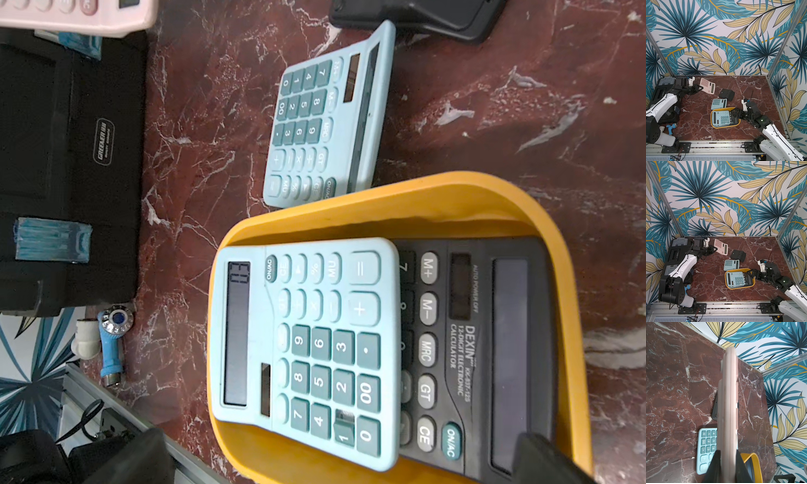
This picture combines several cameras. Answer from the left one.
How far left/right, up/down and in/out from the fingertips is the storage box at pixel (390, 196), in cm? No need to be exact.

3 cm right / 2 cm up / 12 cm forward

how far is the light blue calculator at pixel (310, 346) away from the gripper tips
Measure in cm. No need to be exact.

14 cm

What left-right shift would put the TCP in line with the black calculator at pixel (473, 346), in cm? No need to be exact.

7 cm right

